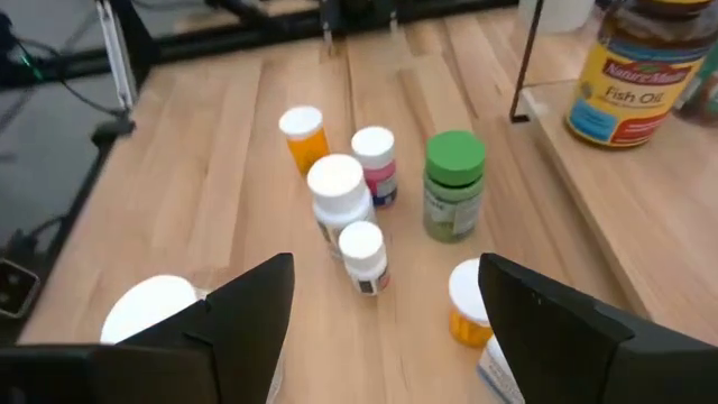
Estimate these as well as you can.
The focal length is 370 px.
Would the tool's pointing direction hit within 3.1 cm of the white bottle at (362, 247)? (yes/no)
no
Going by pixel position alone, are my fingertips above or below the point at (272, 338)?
above
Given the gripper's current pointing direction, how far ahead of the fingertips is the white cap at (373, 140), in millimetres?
226 mm
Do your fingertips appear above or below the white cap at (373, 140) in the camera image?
below
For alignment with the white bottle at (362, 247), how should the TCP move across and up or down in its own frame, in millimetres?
7 mm to the left, then 67 mm down
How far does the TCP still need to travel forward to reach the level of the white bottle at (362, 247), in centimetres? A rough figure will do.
14 cm
